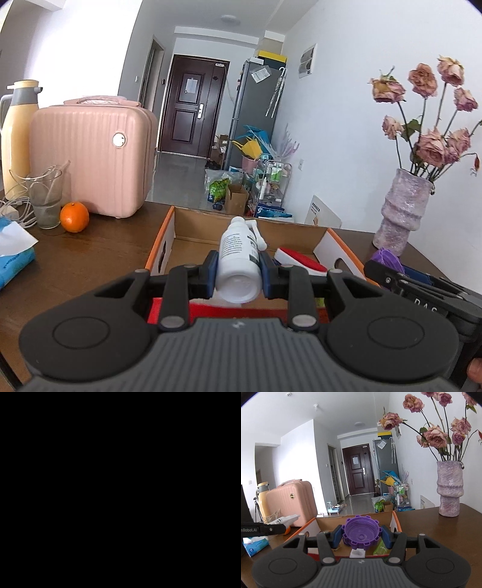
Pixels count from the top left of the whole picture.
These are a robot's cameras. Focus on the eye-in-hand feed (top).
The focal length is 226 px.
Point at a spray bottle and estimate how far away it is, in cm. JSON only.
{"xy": [240, 259], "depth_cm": 12.0}
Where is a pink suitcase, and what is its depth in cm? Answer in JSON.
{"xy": [90, 157], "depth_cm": 36.9}
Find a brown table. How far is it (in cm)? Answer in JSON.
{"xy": [99, 250], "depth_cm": 33.5}
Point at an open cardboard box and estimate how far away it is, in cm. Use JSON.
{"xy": [201, 224], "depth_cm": 42.6}
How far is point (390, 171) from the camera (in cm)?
84.3
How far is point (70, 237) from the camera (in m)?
0.338
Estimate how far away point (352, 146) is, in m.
1.163
